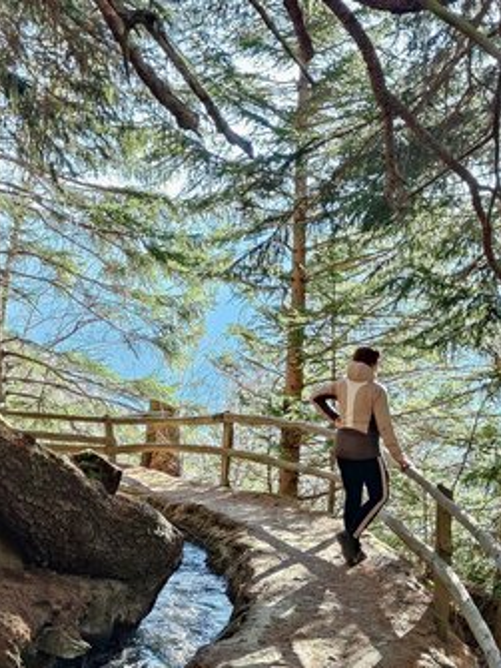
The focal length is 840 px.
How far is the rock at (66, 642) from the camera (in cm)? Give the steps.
Opposite edges: (38, 635), (89, 649)
True span: about 31.2 cm
Apparent span = sqrt((89 - 38)^2 + (649 - 635)^2) = 53 px
Depth = focal length * true span / apparent span = 840 * 31.2 / 53 = 494.5 cm
